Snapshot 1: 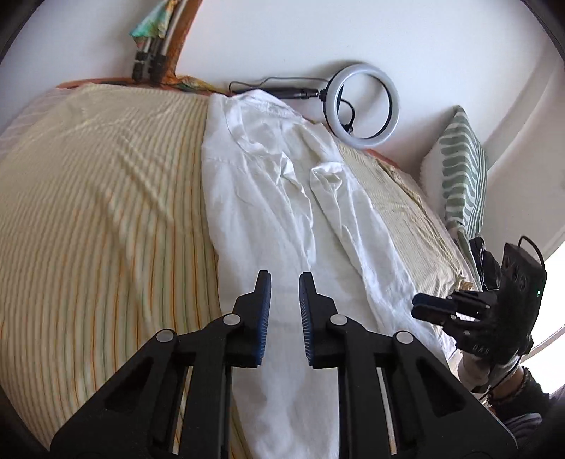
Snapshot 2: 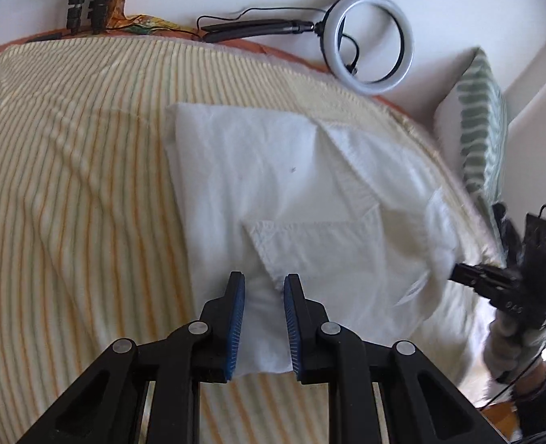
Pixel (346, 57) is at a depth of 45.8 centimetres.
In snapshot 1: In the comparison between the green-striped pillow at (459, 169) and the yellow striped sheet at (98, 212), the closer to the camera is the yellow striped sheet.
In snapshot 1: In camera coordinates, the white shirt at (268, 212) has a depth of 20.7 centimetres.
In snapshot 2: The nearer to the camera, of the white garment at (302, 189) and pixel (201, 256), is pixel (201, 256).
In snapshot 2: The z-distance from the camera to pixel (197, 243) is 11.8 centimetres.
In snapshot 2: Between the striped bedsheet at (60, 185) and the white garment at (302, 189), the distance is 16.7 centimetres.
